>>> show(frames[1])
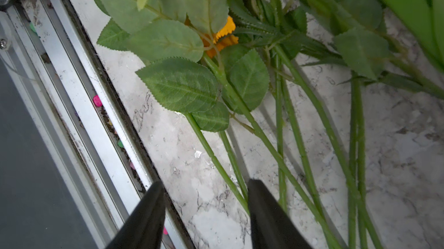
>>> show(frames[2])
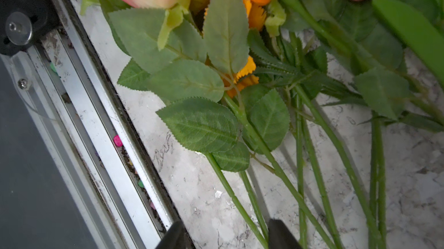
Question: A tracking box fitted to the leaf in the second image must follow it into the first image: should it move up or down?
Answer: up

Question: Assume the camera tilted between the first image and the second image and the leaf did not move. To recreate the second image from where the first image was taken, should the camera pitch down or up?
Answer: up

